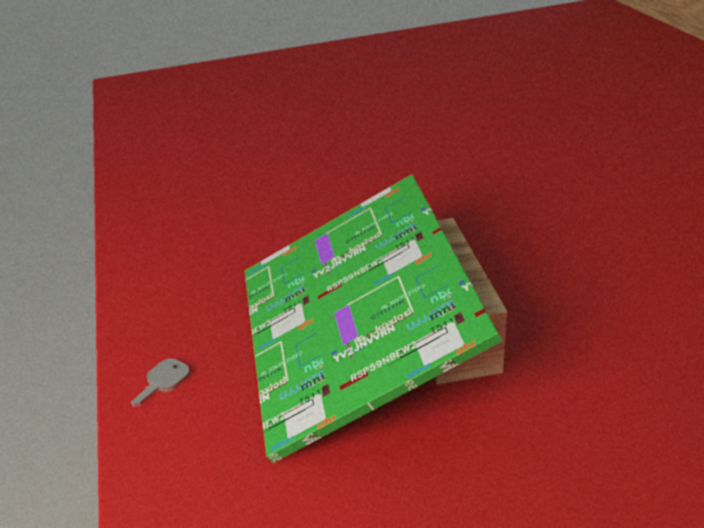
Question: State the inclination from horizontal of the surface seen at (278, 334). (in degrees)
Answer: Approx. 25°.

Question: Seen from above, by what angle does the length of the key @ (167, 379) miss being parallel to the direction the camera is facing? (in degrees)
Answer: Approx. 37°.

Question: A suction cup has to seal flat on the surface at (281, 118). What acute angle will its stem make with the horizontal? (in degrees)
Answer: Approx. 90°.

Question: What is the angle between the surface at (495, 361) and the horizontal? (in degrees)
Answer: Approx. 90°.

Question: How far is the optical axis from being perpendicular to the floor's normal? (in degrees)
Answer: Approx. 35°.

